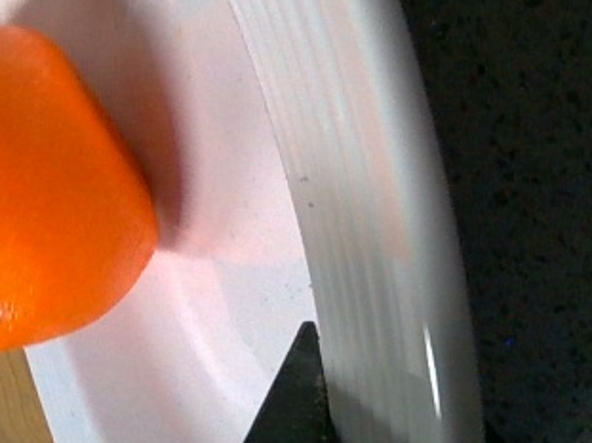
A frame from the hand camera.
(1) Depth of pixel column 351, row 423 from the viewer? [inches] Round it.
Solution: 3 inches
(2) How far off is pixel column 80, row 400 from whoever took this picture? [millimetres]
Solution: 199 millimetres
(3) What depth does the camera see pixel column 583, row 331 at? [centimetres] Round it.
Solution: 13 centimetres
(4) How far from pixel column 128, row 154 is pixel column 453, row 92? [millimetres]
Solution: 69 millimetres
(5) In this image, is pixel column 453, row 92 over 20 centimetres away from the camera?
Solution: no
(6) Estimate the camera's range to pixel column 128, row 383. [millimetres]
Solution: 194 millimetres
